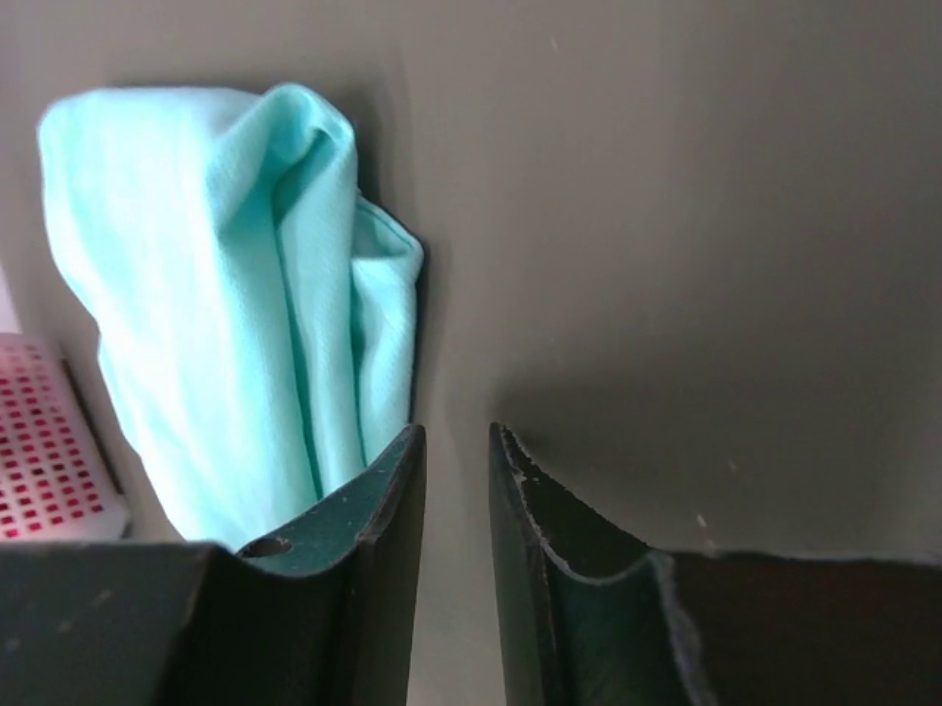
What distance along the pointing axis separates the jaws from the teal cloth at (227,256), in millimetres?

34 mm.

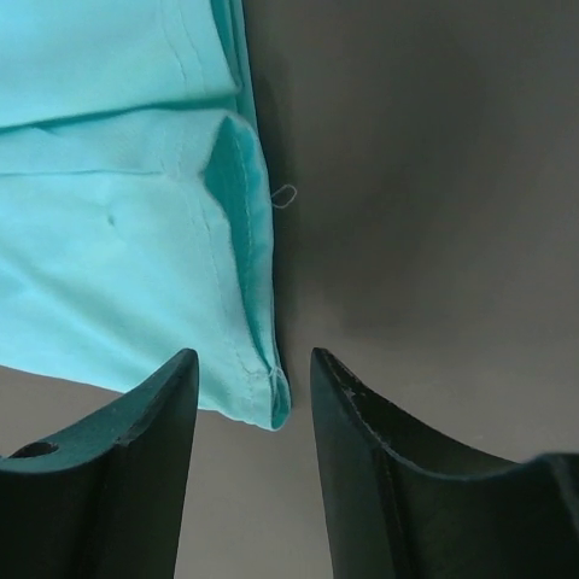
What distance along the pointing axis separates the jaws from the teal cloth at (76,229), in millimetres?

50 mm.

